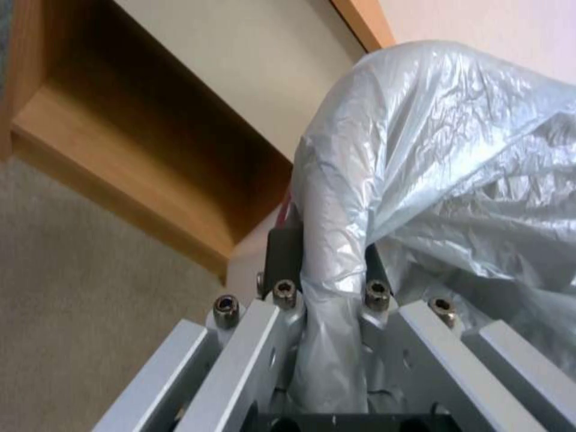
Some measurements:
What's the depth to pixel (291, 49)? 316 millimeters.
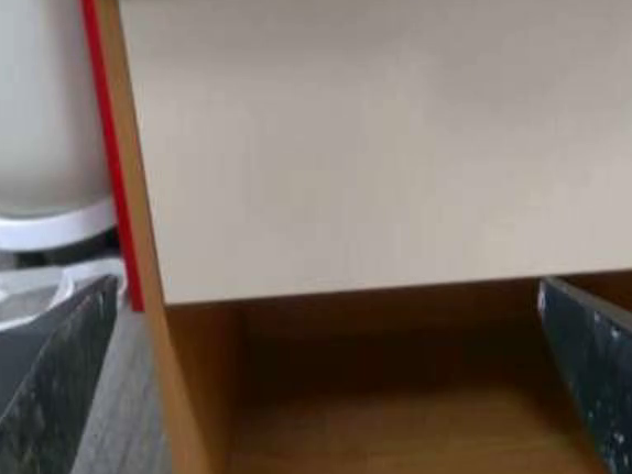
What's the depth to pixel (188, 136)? 284 millimeters.
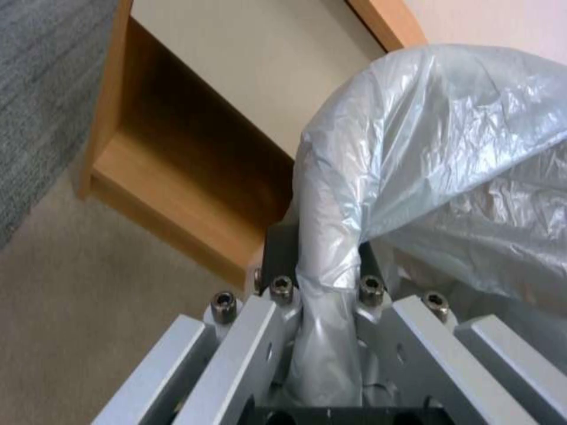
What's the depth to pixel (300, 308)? 100 millimeters.
